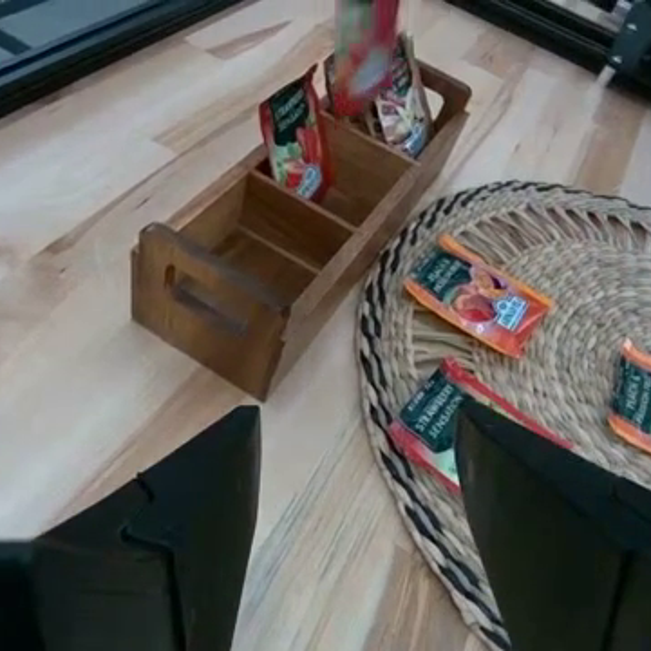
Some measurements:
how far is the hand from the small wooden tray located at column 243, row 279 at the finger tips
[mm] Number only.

141

